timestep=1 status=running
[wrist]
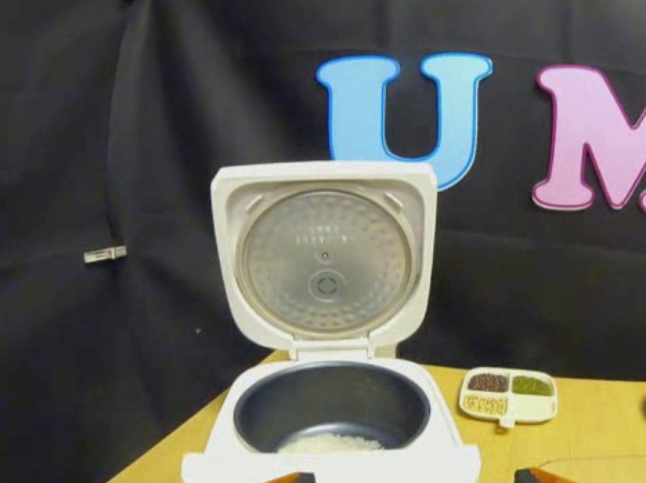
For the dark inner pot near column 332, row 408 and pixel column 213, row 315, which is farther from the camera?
pixel column 213, row 315

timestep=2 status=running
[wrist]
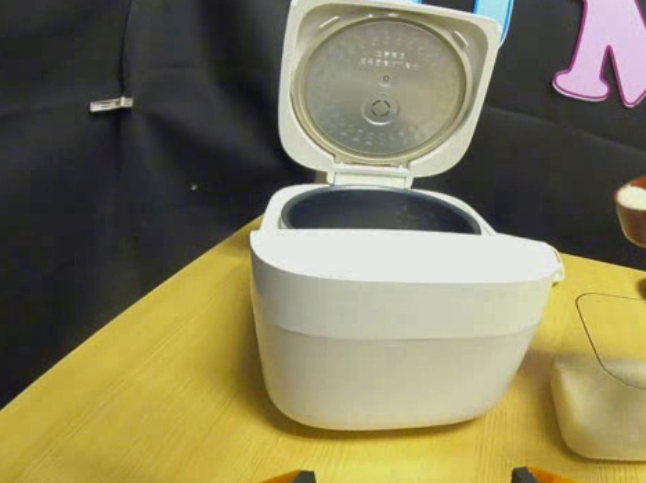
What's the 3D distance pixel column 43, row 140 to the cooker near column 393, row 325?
800 millimeters

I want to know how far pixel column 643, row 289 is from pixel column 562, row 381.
427 millimeters

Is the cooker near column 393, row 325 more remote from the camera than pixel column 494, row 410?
no

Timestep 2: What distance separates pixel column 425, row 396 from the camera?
315 millimeters

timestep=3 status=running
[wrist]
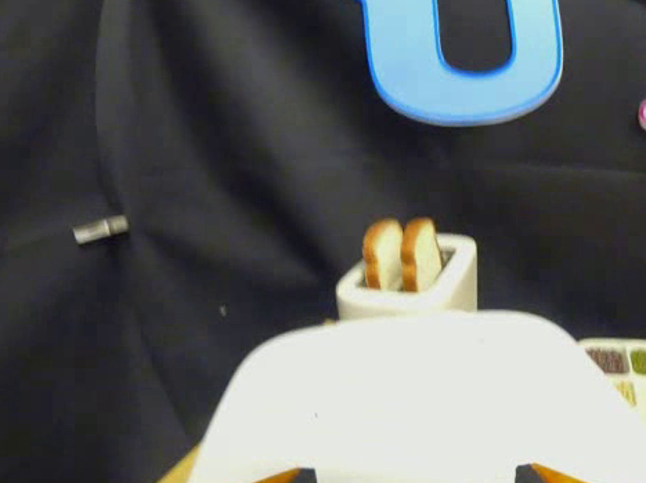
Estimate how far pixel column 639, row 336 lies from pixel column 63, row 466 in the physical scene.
1032 millimeters

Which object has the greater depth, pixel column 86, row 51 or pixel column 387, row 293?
pixel column 86, row 51

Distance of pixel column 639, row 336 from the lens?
514 millimeters

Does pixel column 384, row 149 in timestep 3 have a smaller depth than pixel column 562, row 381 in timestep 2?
no

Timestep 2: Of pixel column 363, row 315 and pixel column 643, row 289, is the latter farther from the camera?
yes

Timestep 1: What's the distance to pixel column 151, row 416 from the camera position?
1002 millimeters

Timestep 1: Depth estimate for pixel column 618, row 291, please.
651 millimeters

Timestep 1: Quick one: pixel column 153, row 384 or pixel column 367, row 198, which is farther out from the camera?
pixel column 153, row 384

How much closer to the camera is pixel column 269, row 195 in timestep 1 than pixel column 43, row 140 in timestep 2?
252 millimeters

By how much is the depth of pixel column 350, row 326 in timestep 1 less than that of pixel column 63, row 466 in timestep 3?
109 millimeters

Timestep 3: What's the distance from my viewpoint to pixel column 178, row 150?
752 millimeters

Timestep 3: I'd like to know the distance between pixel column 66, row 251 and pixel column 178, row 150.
283 millimeters

